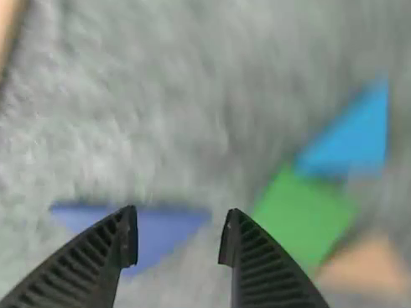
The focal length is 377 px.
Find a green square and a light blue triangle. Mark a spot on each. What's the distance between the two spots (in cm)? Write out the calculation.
Green square: at (303, 214), depth ≈ 15.7 cm
Light blue triangle: at (349, 138), depth ≈ 14.9 cm
Difference in the image plane ≈ 3.5 cm
Depth difference = 15.7 − 14.9 = 0.8 cm
Straight-line distance = √(difference in the image plane² + depth difference²) = √(3.5² + 0.8²) = 3.6 cm
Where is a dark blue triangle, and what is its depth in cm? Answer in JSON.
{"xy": [162, 230], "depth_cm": 16.7}
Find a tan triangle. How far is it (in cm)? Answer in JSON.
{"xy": [365, 264], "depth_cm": 16.4}
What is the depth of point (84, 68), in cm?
14.9
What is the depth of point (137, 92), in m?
0.151
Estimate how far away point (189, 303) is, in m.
0.178
